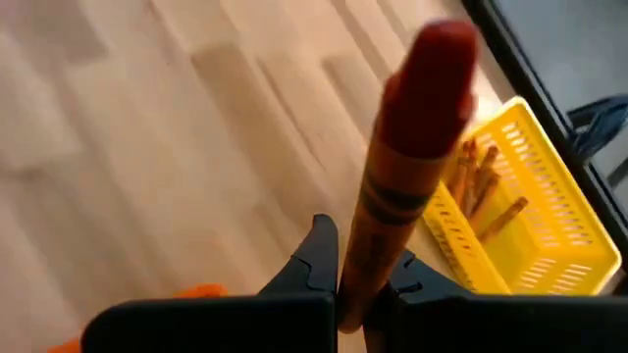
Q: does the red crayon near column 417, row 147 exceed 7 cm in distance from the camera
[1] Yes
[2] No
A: 2
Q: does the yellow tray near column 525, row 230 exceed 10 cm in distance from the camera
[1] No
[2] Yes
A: 2
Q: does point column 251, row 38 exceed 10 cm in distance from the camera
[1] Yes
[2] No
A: 1
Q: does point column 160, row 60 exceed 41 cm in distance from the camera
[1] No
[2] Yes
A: 1
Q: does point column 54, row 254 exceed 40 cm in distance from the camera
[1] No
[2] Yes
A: 1
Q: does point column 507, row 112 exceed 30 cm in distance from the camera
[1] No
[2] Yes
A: 1
